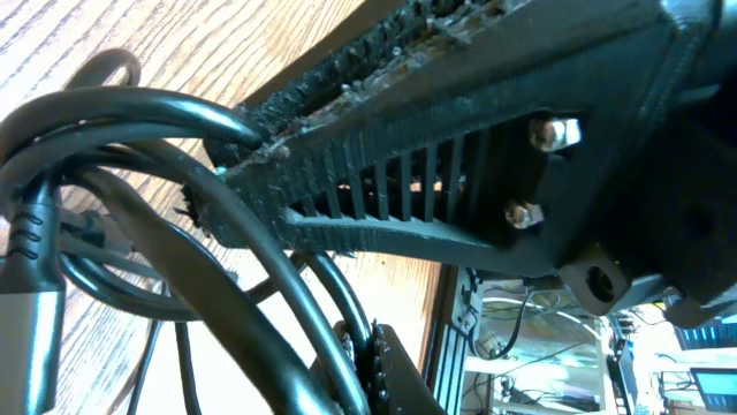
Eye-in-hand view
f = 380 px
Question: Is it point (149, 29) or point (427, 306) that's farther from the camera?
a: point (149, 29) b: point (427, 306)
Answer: b

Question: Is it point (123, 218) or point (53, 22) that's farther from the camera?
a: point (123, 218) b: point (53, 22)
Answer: b

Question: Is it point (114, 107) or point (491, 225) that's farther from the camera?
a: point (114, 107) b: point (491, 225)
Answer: b

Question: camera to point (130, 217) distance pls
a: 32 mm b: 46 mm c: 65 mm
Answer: c

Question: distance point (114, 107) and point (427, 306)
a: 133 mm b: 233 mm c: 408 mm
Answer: c

